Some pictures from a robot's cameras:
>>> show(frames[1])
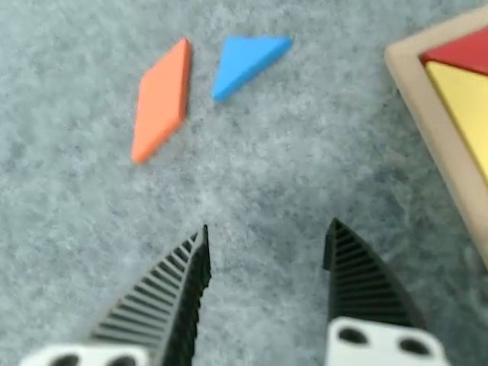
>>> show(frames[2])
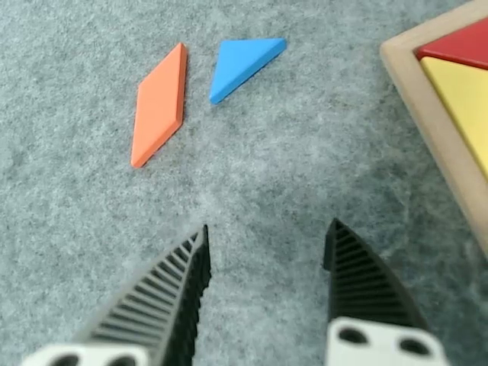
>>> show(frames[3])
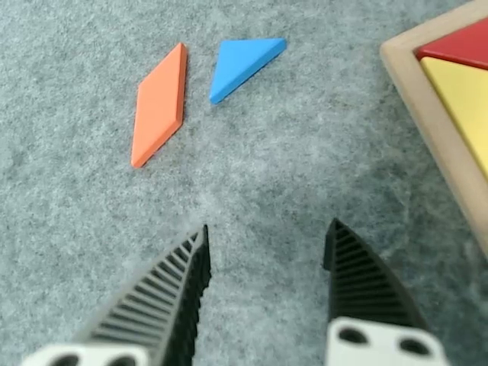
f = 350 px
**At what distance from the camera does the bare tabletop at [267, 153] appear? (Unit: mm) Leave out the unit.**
175

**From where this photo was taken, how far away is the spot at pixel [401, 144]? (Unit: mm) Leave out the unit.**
157

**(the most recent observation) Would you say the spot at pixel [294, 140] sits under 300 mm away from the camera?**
Yep

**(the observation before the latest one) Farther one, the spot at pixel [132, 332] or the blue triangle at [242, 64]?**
blue triangle at [242, 64]

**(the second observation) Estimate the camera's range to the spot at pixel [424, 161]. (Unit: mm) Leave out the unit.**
150

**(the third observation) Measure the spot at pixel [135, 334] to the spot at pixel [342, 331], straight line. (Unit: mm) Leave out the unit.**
49

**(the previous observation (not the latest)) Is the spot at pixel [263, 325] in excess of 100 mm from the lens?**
Yep

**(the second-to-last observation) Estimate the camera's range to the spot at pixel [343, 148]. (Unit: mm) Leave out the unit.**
163

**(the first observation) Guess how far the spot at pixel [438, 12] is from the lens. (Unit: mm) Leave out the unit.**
162

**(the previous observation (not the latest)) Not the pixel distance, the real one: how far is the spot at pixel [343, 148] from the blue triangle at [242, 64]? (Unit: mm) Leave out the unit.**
72

